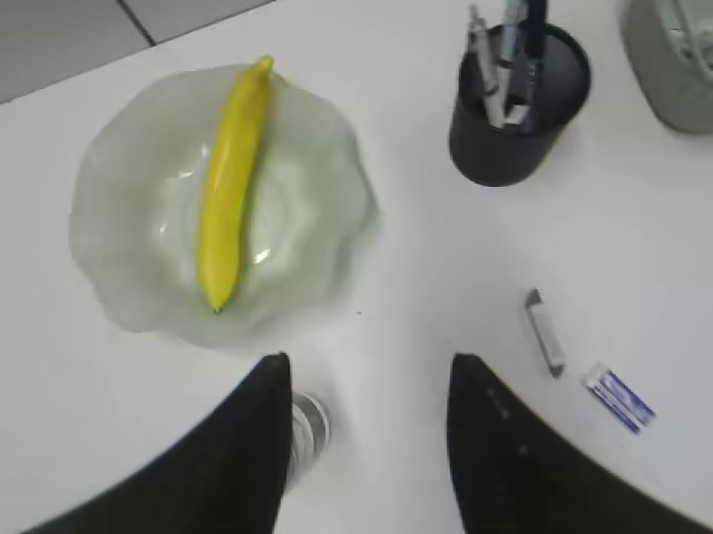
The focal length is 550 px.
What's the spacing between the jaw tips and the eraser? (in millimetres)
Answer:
332 mm
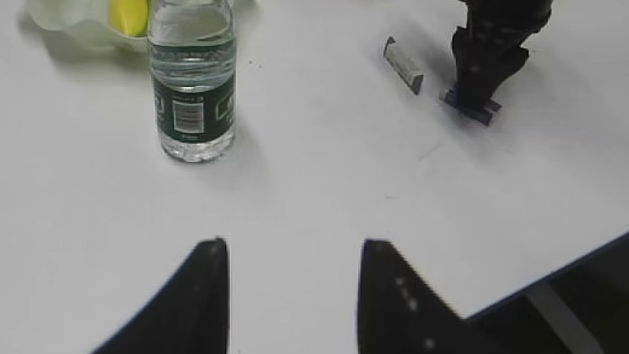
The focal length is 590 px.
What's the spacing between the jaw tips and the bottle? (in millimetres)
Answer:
272 mm
